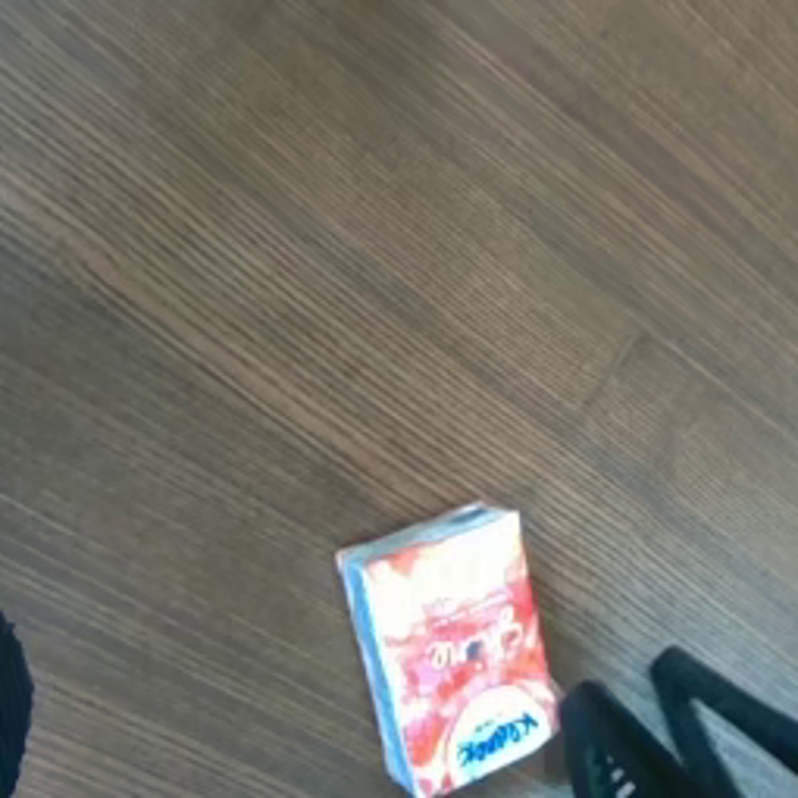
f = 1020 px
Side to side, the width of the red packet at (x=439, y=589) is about 5.3 cm.
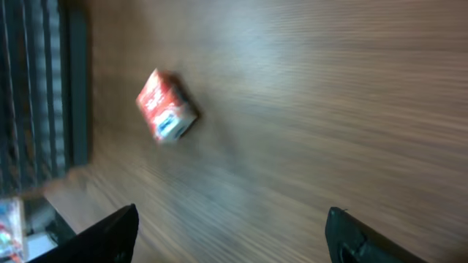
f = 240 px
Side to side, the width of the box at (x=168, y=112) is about 5.6 cm.
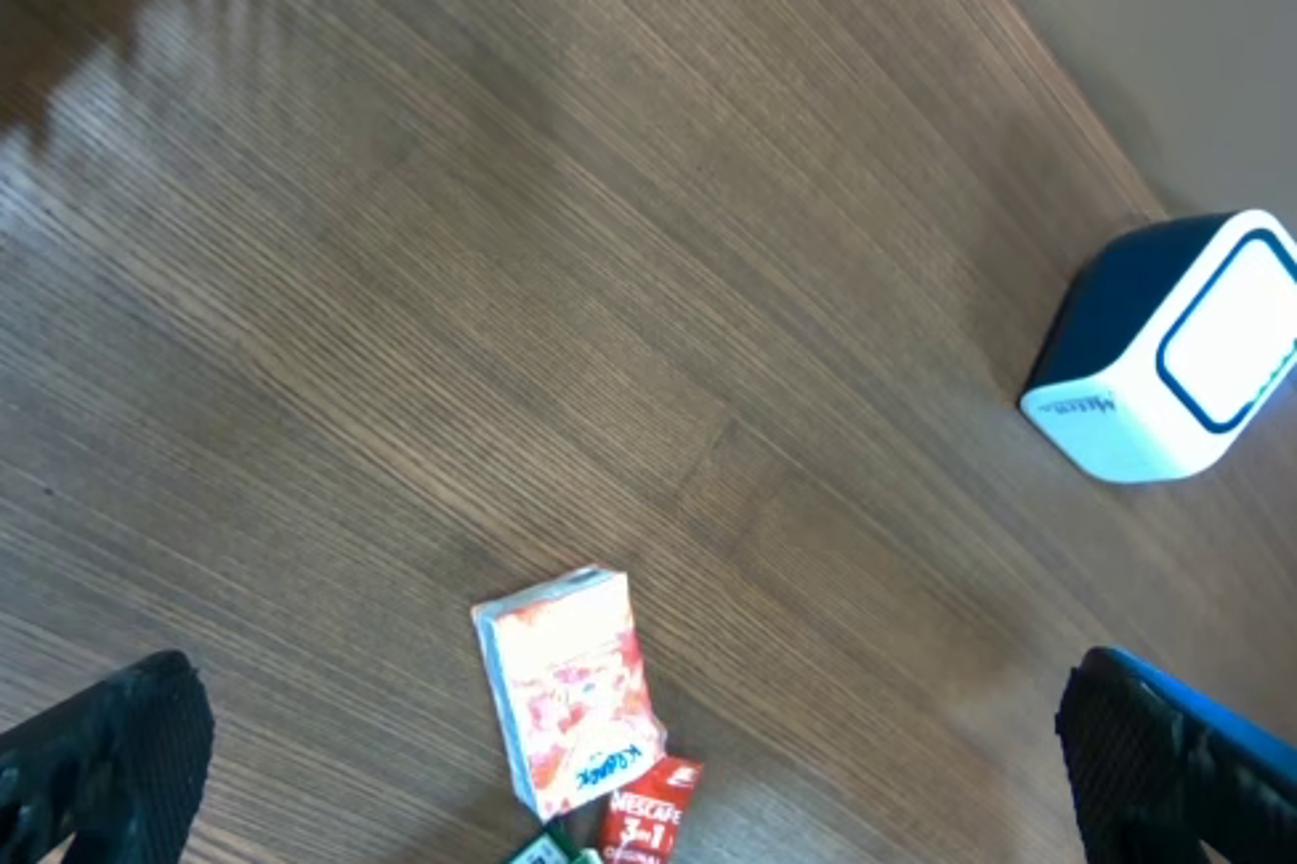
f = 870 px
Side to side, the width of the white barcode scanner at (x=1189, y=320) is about 14.3 cm.
